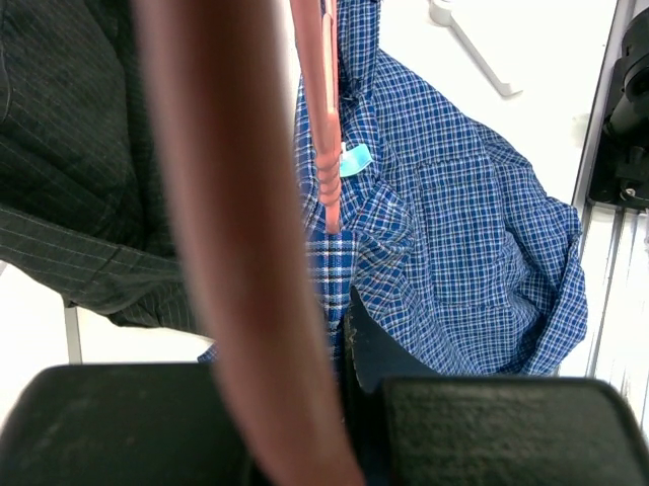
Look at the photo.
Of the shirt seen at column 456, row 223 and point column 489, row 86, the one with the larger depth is point column 489, row 86.
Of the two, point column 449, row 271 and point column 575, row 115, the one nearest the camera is point column 449, row 271.
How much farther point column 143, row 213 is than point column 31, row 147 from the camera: 20.2 centimetres.
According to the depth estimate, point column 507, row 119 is 48.5 centimetres from the camera.
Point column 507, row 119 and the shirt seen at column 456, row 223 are 25.8 centimetres apart.
